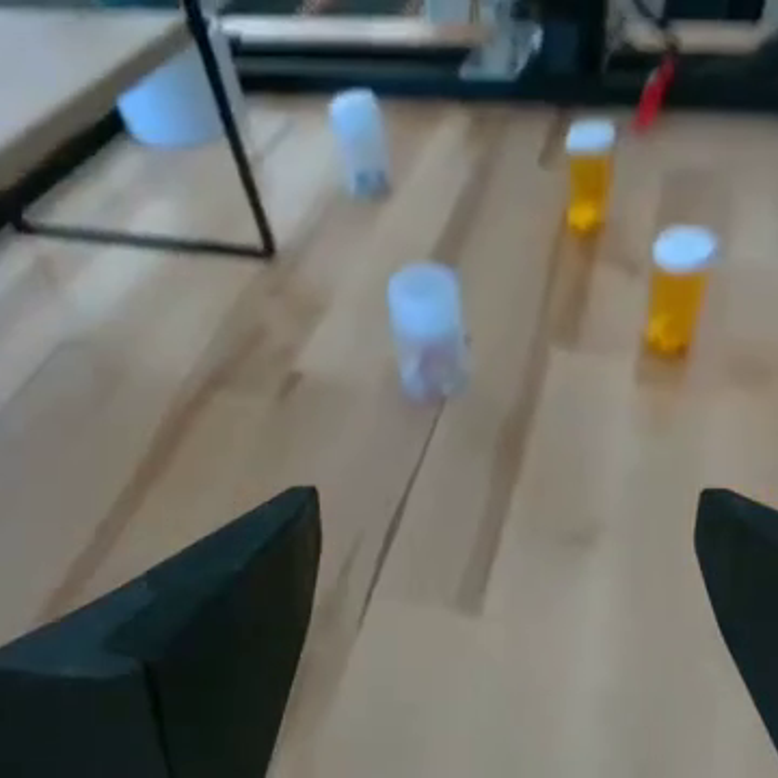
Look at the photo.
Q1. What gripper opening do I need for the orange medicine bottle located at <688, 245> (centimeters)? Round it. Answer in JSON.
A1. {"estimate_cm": 2}

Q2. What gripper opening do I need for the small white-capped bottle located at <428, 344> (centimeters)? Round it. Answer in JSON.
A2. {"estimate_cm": 3}

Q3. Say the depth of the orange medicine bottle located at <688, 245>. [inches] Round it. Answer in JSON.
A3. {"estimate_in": 12}

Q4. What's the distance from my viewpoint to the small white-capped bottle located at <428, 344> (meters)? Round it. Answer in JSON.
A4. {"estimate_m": 0.32}

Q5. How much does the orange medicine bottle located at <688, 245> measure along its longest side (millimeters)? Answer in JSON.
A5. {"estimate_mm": 66}

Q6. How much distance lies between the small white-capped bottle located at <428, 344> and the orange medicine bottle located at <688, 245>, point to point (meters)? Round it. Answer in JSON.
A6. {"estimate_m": 0.13}

